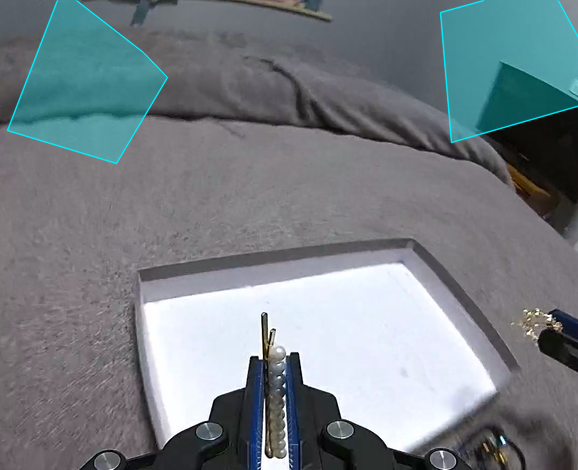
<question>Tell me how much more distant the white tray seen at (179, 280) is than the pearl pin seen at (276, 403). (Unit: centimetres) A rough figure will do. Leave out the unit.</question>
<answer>16</answer>
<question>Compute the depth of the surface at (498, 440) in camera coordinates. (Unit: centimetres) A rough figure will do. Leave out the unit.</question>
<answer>20</answer>
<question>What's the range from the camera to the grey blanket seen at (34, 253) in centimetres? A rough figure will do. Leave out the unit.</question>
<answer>26</answer>
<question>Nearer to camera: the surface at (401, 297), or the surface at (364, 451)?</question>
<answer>surface at (364, 451)</answer>
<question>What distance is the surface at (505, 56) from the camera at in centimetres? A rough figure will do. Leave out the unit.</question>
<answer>141</answer>
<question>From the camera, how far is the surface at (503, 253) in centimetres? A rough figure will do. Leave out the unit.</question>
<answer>48</answer>
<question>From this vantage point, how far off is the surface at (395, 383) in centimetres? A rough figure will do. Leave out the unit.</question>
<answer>24</answer>
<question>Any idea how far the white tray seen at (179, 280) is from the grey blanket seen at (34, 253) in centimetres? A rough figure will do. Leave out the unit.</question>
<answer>17</answer>
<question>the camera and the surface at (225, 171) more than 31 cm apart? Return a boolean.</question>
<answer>true</answer>
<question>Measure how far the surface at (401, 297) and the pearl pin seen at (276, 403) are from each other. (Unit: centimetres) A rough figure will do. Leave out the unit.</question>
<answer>25</answer>
